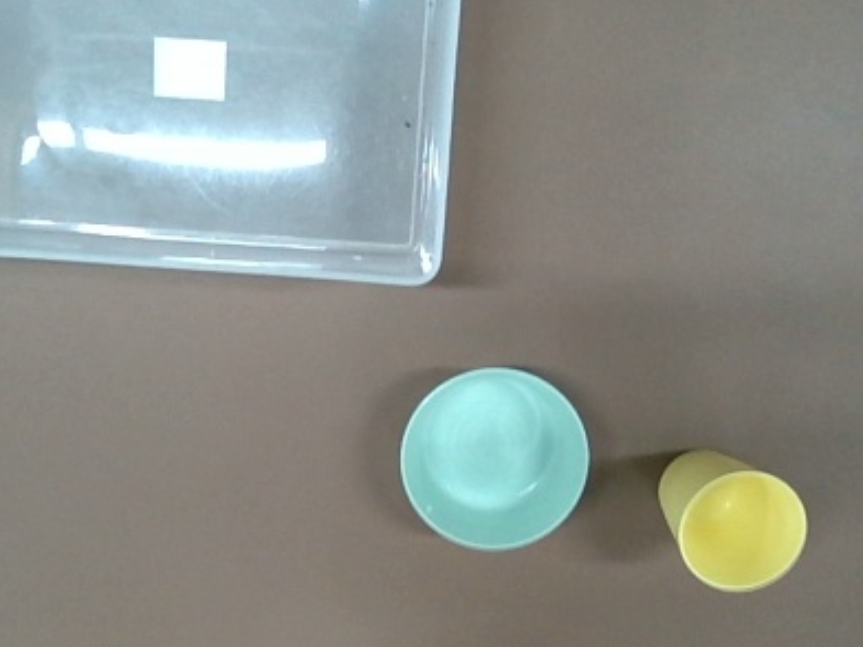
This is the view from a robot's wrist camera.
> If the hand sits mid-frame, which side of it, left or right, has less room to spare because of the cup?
Right
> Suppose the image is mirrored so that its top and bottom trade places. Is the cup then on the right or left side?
Right
